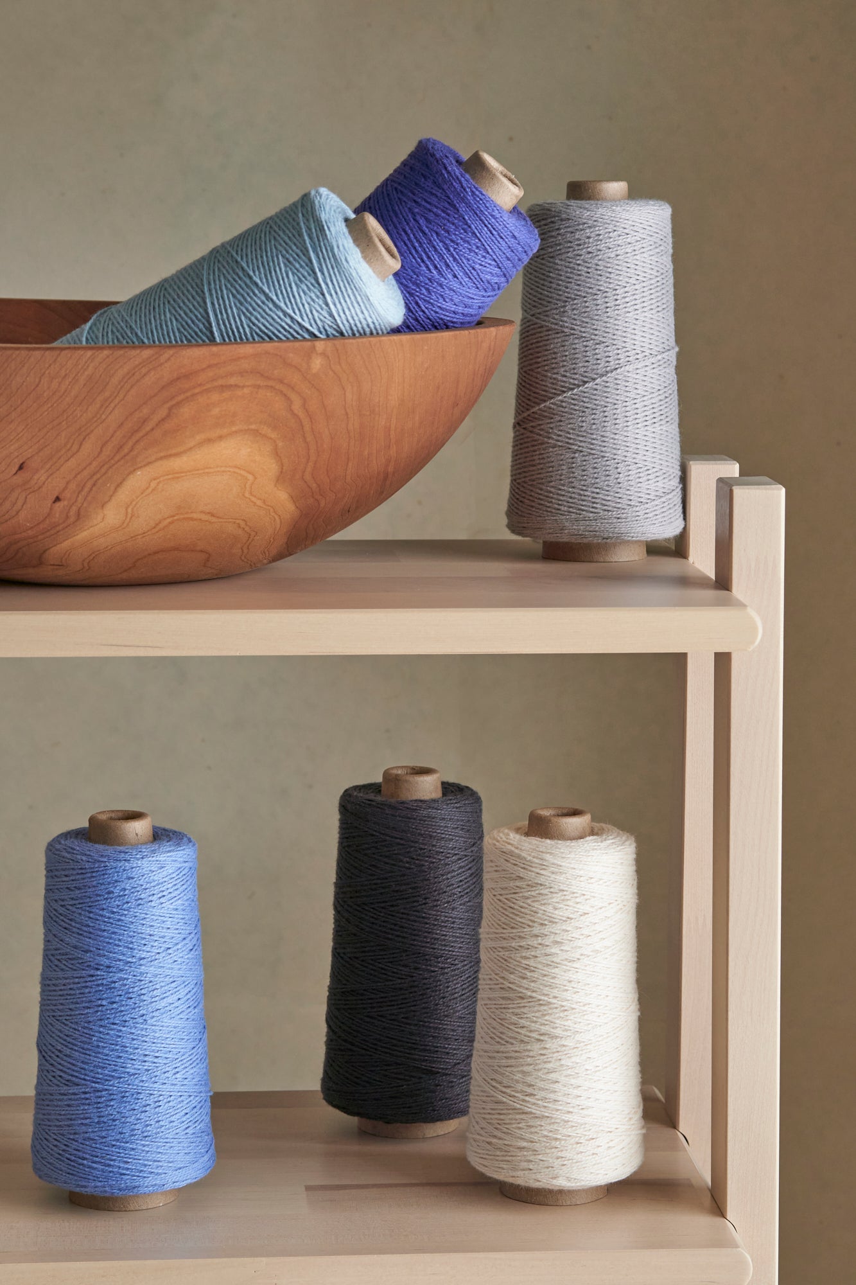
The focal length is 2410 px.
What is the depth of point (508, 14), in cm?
171.2
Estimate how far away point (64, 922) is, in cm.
127.9
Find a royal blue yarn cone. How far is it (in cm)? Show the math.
Position in the image: (447, 238)
Edge pixels: (414, 148), (478, 319)
Span in pixels = √((478 - 414)² + (319 - 148)²) = 183 px
Physical span ≈ 9.3 cm
Depth = focal length × physical span / span in pixels = 2410 × 9.3 / 183 = 122.5 cm
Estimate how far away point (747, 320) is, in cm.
175.0
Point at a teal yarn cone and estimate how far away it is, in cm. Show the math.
Position in the image: (262, 288)
Edge pixels: (60, 339), (391, 277)
Span in pixels = √((391 - 60)² + (339 - 277)²) = 337 px
Physical span ≈ 16.5 cm
Depth = focal length × physical span / span in pixels = 2410 × 16.5 / 337 = 118.0 cm
